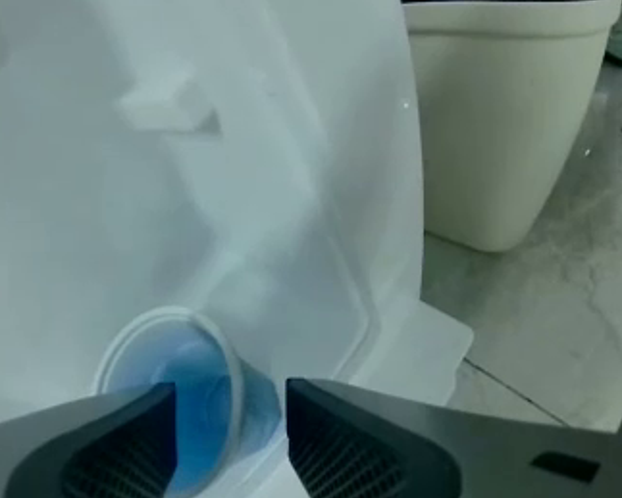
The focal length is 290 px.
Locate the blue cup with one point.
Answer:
[193,400]

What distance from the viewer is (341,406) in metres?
0.071

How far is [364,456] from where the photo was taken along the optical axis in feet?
0.209

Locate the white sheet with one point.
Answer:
(91, 106)

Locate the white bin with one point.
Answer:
(505,85)

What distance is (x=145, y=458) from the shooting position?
6.3cm

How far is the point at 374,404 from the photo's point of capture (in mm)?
72
